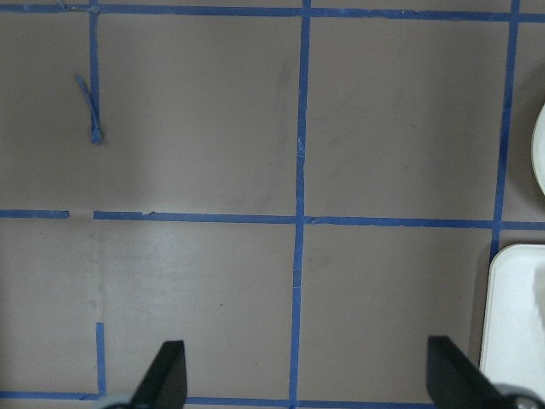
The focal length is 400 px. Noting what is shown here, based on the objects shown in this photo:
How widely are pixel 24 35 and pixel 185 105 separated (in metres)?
0.203

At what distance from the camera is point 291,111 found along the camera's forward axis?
1.529ft

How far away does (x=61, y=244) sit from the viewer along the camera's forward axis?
1.611 ft

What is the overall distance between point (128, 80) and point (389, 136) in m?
0.311

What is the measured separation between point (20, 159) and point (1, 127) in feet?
0.142

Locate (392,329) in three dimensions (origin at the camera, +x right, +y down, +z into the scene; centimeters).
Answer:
(14.9, 15.7, 49.8)

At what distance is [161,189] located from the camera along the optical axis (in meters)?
0.480

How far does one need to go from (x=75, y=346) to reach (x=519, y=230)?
57.1cm

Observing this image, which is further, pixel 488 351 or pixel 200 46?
pixel 488 351

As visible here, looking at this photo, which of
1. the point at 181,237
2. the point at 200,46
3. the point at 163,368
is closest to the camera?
the point at 163,368

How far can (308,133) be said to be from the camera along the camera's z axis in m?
0.469

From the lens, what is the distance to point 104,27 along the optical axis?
0.457 metres

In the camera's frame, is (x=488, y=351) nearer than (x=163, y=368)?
No

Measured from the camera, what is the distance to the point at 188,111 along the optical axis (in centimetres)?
46.8

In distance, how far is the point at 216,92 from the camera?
1.524 feet

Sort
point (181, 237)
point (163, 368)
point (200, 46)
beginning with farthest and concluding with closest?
1. point (181, 237)
2. point (200, 46)
3. point (163, 368)

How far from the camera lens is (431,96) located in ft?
1.513

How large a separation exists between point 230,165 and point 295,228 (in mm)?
109

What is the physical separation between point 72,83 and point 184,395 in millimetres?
434

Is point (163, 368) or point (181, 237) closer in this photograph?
point (163, 368)

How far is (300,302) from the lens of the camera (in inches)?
19.52

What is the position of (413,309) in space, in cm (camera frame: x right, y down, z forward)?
(17.5, 13.0, 49.4)

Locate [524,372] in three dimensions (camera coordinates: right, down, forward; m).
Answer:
(0.319, 0.213, 0.501)
